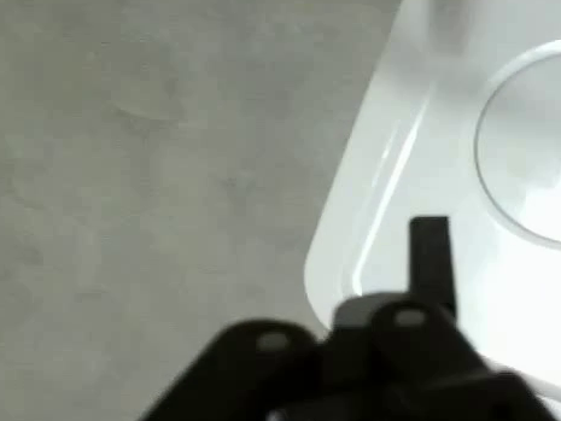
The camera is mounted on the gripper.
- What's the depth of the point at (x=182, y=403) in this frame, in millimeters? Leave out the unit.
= 108
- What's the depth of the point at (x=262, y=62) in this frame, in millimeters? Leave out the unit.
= 404
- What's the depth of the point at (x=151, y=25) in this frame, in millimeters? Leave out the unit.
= 413
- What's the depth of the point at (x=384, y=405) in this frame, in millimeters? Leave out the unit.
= 117
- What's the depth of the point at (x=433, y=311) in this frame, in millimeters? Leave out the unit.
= 124
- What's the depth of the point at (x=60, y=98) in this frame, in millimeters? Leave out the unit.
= 447
